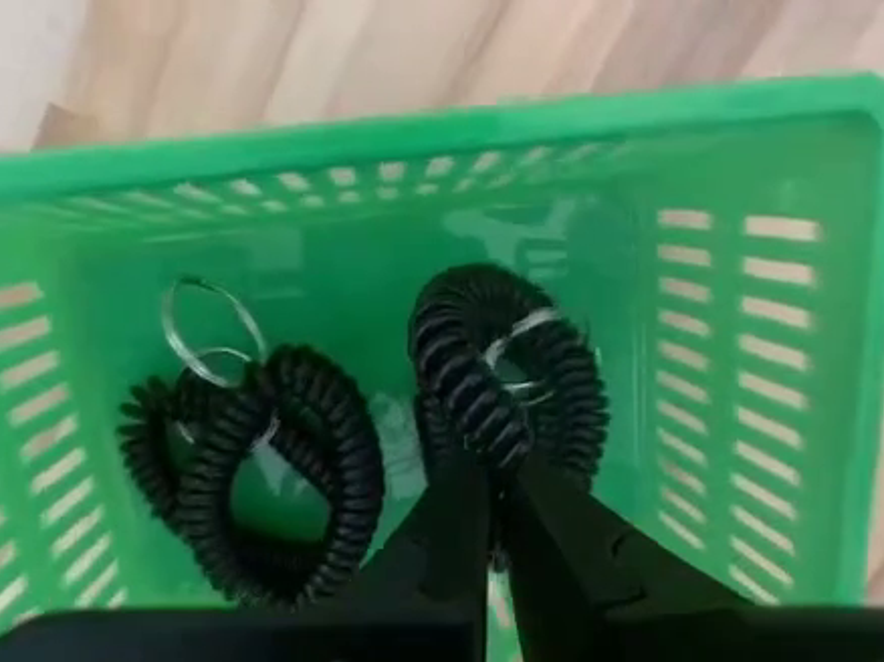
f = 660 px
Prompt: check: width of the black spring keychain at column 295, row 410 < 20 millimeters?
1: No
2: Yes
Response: 1

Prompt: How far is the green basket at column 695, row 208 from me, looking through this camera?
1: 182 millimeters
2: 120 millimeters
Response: 2

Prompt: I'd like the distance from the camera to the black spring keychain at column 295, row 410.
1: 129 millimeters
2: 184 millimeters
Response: 1

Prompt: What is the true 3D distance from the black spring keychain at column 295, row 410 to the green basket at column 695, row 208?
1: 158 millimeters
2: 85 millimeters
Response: 2

